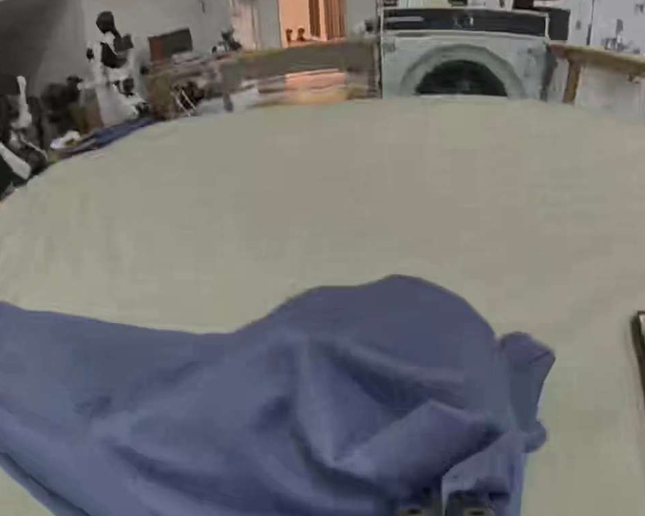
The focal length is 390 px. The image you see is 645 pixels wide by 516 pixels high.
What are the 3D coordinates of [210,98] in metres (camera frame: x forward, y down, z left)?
(3.897, -1.676, 1.256)

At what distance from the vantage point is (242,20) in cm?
556.4

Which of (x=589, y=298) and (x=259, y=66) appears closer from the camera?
(x=589, y=298)

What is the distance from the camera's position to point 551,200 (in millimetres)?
368

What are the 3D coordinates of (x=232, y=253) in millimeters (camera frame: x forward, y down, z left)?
(369, -5, 86)

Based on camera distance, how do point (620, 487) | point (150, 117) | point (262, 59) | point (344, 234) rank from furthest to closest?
point (150, 117) > point (262, 59) > point (344, 234) > point (620, 487)

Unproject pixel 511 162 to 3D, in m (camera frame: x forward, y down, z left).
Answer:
(0.478, -0.140, -0.248)

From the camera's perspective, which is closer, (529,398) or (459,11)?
(529,398)

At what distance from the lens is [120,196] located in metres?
0.624

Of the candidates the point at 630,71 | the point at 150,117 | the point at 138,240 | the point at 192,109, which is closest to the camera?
the point at 138,240

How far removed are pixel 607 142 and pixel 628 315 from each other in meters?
0.531

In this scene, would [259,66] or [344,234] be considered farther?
[259,66]

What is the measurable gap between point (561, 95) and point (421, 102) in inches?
28.09

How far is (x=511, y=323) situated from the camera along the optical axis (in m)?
0.228

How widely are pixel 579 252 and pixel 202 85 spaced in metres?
4.228

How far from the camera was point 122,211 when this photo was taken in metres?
0.557

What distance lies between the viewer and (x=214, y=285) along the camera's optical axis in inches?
12.93

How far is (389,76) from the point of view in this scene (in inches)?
53.31

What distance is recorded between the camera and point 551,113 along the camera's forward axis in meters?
0.747

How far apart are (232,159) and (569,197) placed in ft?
1.714

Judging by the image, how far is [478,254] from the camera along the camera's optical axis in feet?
0.986

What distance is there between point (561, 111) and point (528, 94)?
51.3 centimetres

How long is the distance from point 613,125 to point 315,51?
45.59 inches
